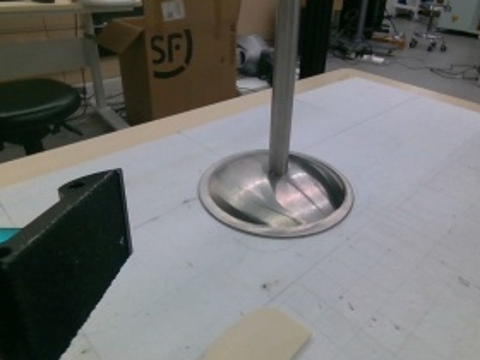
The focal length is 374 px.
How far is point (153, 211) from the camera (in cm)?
32.5
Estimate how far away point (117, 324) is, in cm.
22.6
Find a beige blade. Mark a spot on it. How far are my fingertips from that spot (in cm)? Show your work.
Where the fingertips would meet: pixel (300, 189), depth ≈ 11.4 cm
Beige blade: pixel (257, 342), depth ≈ 22.2 cm
Ahead = object depth − fingertip depth = 22.2 − 11.4 = 10.8 cm
Right of the fingertips ≈ -1.6 cm
Down from the fingertips ≈ 9.9 cm
Distance = √(ahead² + right² + down²) = √(10.8² + (-1.6)² + 9.9²) = 14.7 cm
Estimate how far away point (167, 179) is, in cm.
37.3
